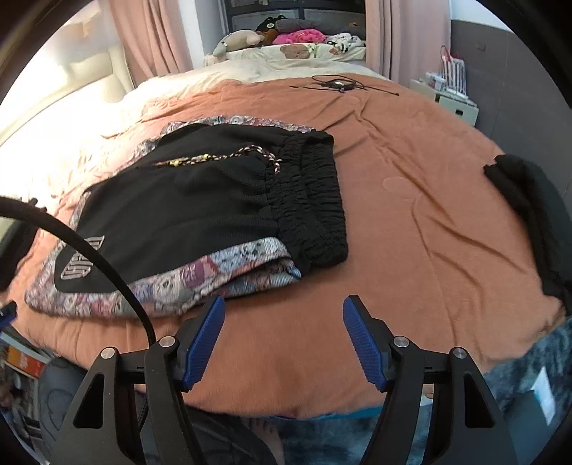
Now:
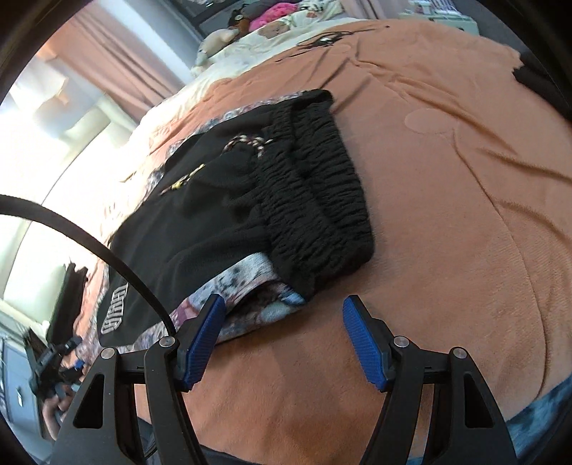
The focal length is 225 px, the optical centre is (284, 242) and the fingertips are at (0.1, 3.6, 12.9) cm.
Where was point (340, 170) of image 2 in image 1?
[333, 202]
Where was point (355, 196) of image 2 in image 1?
[340, 221]
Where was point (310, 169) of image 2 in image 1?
[310, 194]
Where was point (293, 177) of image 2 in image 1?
[303, 196]
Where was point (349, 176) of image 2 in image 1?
[338, 208]
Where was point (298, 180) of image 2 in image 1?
[305, 199]
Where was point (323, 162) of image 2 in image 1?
[320, 192]
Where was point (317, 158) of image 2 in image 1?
[317, 188]
